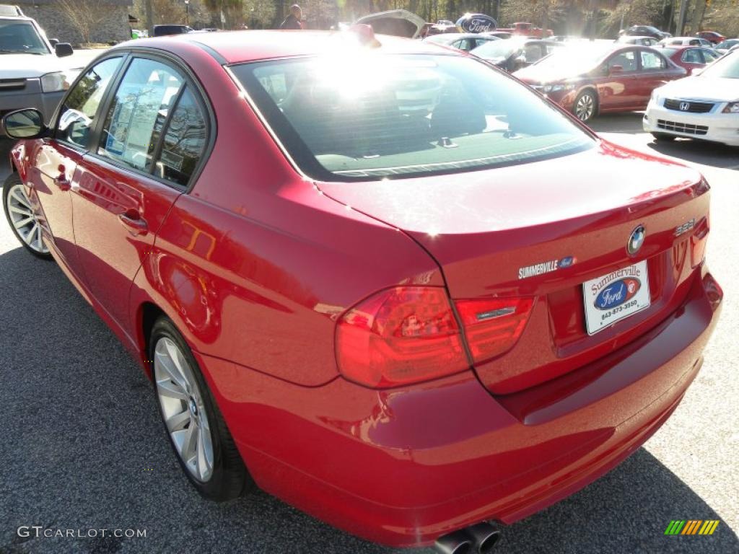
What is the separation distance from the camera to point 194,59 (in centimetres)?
234

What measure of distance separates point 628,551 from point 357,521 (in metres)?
1.06

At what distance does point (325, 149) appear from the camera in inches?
79.9

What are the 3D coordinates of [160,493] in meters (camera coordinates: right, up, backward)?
(-0.80, -0.83, -2.39)

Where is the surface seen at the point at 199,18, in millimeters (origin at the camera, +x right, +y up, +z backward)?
(-15450, 23519, -56562)

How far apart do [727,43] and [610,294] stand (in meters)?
37.3

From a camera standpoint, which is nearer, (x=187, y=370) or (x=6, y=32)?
(x=187, y=370)

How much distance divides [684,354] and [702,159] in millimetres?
7604

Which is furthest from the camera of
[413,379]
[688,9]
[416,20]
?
[688,9]

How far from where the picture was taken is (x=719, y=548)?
2.11m

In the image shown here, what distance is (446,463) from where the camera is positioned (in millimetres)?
1520

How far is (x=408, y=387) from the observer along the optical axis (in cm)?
153

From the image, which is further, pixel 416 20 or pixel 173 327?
pixel 416 20

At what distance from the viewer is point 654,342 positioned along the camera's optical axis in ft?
6.54

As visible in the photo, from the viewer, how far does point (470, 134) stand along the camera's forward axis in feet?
7.72

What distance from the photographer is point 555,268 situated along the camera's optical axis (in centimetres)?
162

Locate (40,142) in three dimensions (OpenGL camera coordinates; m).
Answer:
(-1.97, 0.80, -3.72)

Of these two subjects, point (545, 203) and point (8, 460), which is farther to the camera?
point (8, 460)

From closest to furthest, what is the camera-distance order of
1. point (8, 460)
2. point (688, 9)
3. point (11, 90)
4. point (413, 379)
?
point (413, 379), point (8, 460), point (11, 90), point (688, 9)

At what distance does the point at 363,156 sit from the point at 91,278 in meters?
1.75

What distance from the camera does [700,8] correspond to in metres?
50.8

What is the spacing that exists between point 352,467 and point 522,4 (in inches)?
2347

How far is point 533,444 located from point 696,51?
59.9 feet
